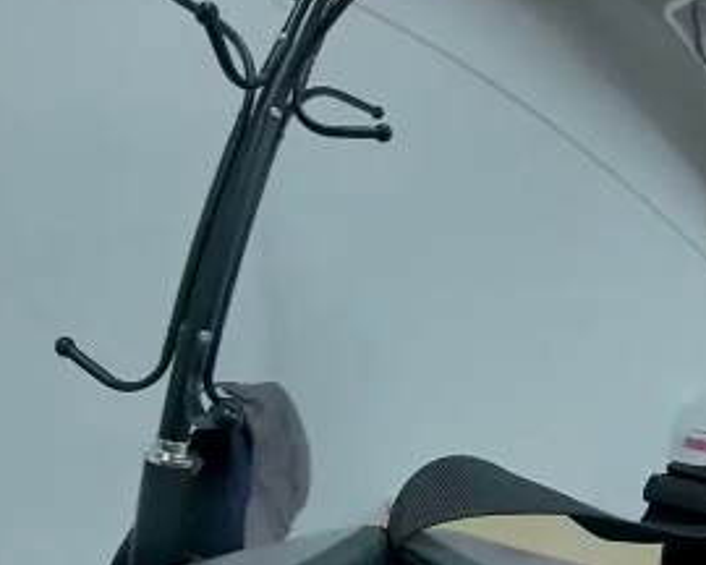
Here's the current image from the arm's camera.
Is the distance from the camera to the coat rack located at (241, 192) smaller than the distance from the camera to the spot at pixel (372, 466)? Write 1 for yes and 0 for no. 1
